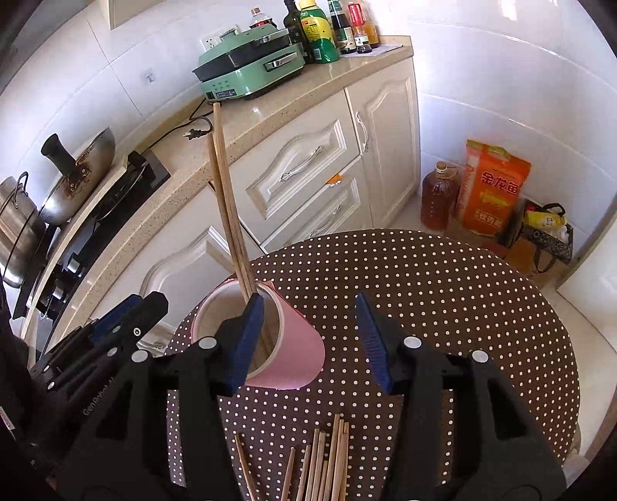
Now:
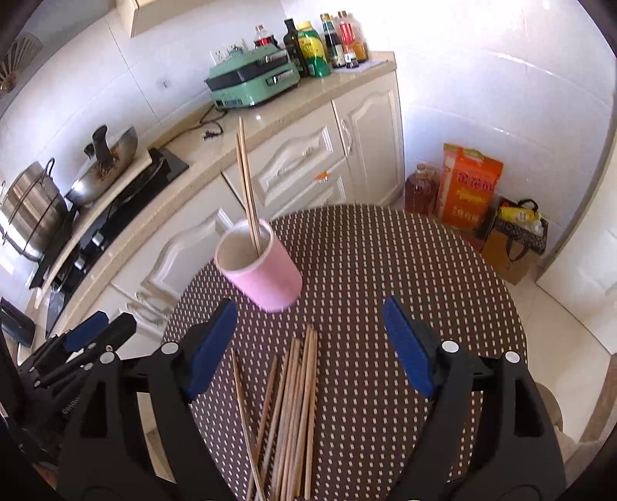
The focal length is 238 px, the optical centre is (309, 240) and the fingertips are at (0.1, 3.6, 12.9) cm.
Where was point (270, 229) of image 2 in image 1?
[271, 292]
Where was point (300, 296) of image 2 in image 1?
[322, 372]
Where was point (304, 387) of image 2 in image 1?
[332, 484]
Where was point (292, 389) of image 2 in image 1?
[317, 487]
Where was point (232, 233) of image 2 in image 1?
[219, 294]
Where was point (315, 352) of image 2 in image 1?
[346, 447]
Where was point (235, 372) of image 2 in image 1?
[242, 459]
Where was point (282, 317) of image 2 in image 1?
[298, 398]
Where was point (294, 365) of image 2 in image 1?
[318, 460]
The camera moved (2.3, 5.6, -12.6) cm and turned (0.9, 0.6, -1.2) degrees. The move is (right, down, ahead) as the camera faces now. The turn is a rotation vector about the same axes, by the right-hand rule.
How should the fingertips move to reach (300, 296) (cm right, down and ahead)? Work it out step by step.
In image 1: (322, 372)
Lens distortion: too large to triangulate
Estimated depth ≈ 34.9 cm
Right of the camera ≈ -1.5 cm
Down from the camera ≈ 8.4 cm
Offset = (right, down, depth) - fingertips = (-1.5, 8.4, 34.9) - (0.1, 3.6, 12.9) = (-1.6, 4.8, 22.0) cm
Is that point where the fingertips would close? no
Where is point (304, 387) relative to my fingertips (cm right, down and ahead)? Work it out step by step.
In image 1: (332, 484)
Lens distortion: too large to triangulate
Estimated depth ≈ 26.1 cm
Right of the camera ≈ -0.7 cm
Down from the camera ≈ 18.7 cm
Offset = (right, down, depth) - fingertips = (-0.7, 18.7, 26.1) - (0.1, 3.6, 12.9) = (-0.8, 15.1, 13.2) cm
Is that point where the fingertips would close? no
